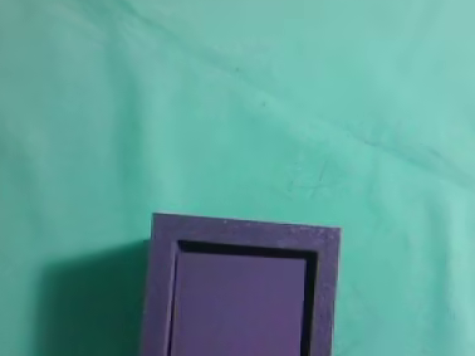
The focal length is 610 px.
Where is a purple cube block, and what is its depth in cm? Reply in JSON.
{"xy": [240, 291], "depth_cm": 26.7}
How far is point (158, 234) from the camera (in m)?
0.26
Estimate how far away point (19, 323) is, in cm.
34.1
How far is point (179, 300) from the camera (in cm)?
26.7
